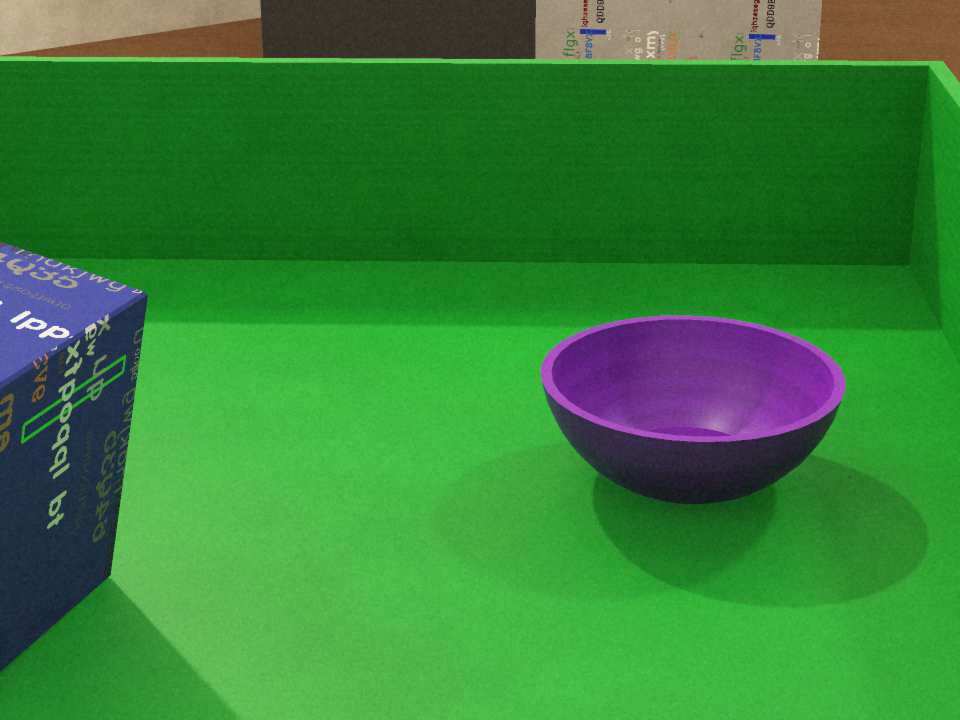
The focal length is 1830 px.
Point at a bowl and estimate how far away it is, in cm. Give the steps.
Position in the image: (691, 399)
Endpoints: (550, 409), (837, 409)
Apparent span = 837 - 550 = 287 px
Actual span ≈ 7.4 cm
Distance from the camera = focal length · actual span / apparent span = 1830 · 7.4 / 287 = 47.2 cm
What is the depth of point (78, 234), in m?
0.65
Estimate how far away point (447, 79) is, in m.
0.62
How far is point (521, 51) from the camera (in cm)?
321.1
